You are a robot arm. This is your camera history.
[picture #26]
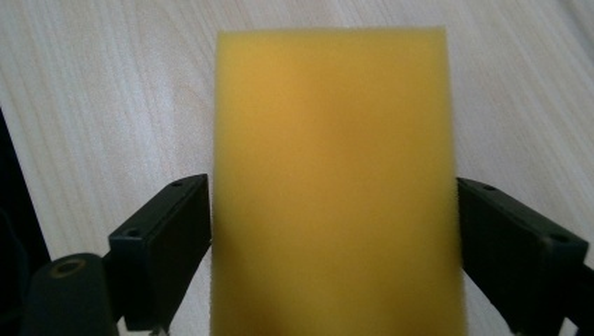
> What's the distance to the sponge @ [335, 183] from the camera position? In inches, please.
3.4
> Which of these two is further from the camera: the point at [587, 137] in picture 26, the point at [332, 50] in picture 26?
point at [587, 137] in picture 26
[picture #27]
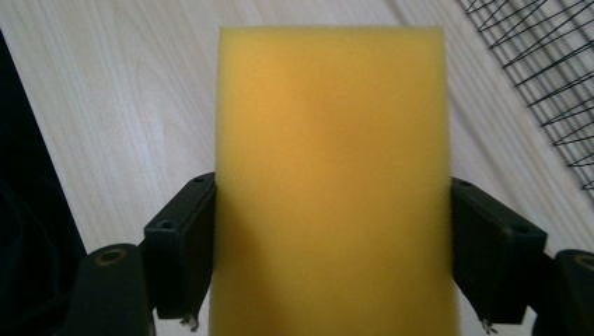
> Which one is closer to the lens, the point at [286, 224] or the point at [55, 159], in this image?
point at [286, 224]
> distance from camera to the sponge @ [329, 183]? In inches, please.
3.4
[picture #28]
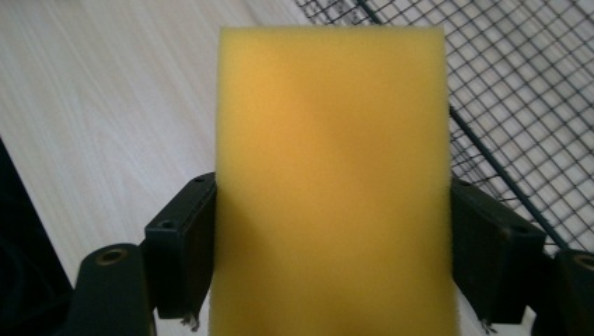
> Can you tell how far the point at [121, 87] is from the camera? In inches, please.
9.7
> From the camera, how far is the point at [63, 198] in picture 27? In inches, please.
8.8
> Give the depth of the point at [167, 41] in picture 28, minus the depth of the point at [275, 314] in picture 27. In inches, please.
6.8
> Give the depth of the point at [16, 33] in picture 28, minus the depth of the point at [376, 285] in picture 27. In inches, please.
7.1
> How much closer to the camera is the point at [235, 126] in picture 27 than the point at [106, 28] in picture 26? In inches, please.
1.5
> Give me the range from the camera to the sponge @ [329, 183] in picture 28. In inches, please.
3.4
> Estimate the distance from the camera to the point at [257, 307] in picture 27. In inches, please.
3.3
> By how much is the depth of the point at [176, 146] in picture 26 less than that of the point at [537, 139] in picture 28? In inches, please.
4.0
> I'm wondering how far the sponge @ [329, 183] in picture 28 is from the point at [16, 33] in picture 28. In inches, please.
13.0
